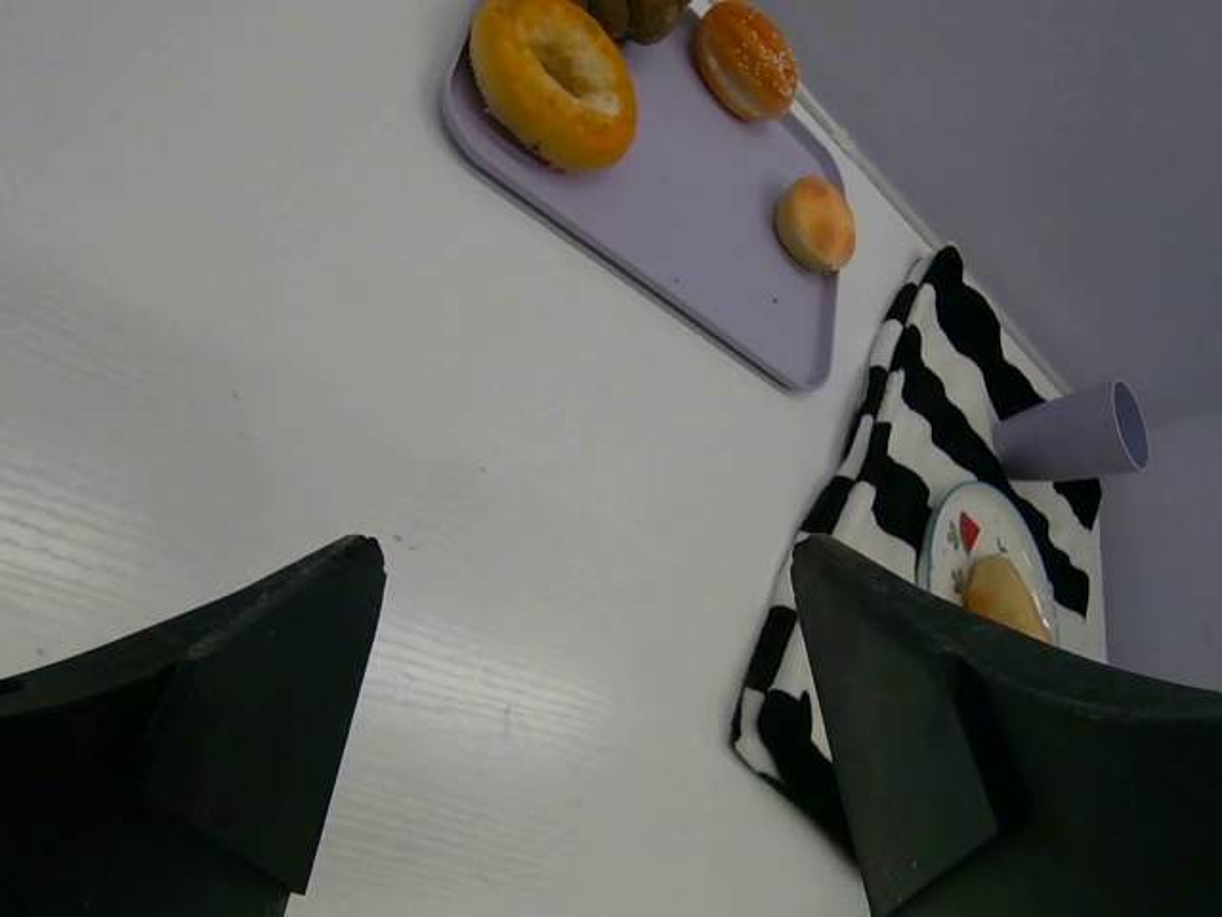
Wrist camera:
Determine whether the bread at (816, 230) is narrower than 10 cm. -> Yes.
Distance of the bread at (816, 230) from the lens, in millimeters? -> About 495 mm.
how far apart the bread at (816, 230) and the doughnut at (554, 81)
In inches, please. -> About 8 in.
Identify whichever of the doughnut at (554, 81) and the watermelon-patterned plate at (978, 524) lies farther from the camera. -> The watermelon-patterned plate.
